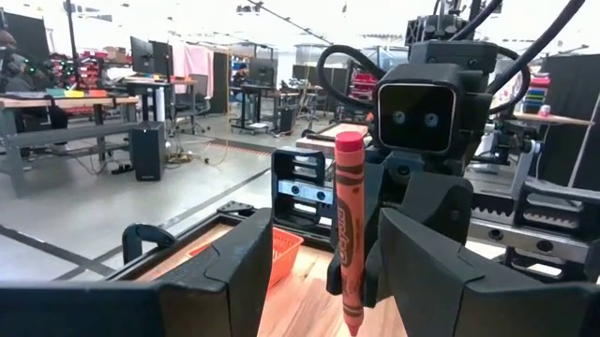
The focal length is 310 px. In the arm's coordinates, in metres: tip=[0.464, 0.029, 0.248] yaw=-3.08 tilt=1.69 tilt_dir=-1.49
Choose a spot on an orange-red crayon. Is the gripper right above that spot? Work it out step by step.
Orange-red crayon: at (349, 139)
Spot straight below the gripper: (324, 269)
Error right in the image ~ 0.001 m
Error up in the image ~ -0.013 m (measured in the arm's xy plane; from this camera angle, the point appears above the landing spot)
Image right, in the arm's axes = (cos(yaw), sin(yaw)) = (cos(-3.08), sin(-3.08)) = (-0.998, -0.062)
Image up, in the arm's axes = (-sin(yaw), cos(yaw)) = (0.062, -0.998)
Move = error right * image right + error up * image up = 0.001 * (-0.998, -0.062) + (-0.013) * (0.062, -0.998) = (-0.002, 0.013) m
Target = tip + move = (0.464, 0.029) + (-0.002, 0.013) = (0.462, 0.042) m
Distance to move = sqrt((-0.002)**2 + 0.013**2) = 0.013 m
Lined up (within 0.02 m)? 0.013 < 0.02, so yes
